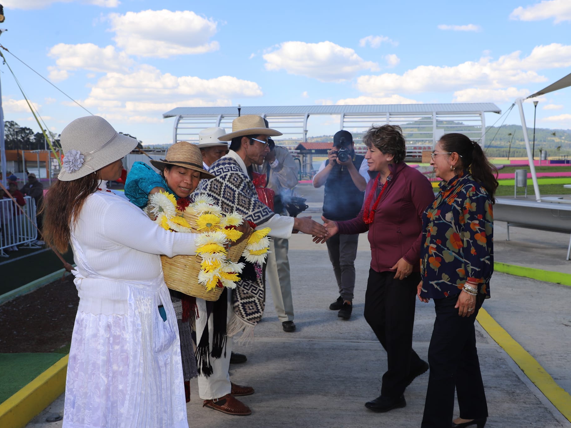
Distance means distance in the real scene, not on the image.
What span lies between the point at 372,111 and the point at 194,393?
23.0 m

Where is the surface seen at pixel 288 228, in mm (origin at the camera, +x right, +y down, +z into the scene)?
(21, 100, 3606)

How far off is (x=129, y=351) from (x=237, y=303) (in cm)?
129

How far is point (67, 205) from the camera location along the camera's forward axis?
2.30 metres

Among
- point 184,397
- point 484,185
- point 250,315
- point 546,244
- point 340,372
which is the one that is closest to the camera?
point 184,397

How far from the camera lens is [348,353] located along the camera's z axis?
468cm

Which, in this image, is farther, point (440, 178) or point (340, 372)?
point (340, 372)

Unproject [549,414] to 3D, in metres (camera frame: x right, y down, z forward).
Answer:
(1.79, 1.36, 3.46)

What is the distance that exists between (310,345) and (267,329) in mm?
660

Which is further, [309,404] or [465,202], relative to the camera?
[309,404]

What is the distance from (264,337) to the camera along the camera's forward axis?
5.14 metres

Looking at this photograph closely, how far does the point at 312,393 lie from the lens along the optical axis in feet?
12.7

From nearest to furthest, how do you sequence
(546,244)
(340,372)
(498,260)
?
(340,372), (498,260), (546,244)

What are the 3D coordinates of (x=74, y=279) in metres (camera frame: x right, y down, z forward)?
(-1.01, 0.32, 2.44)

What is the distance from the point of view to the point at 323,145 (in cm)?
4000

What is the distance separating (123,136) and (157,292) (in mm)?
792

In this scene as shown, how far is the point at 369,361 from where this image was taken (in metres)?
4.49

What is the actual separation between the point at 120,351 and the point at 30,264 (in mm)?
7953

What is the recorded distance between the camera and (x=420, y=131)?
24.0 metres

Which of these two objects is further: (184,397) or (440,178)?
(440,178)

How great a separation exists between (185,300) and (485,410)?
203 cm

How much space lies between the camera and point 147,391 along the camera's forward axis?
7.75 ft

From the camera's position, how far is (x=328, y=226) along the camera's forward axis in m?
4.23
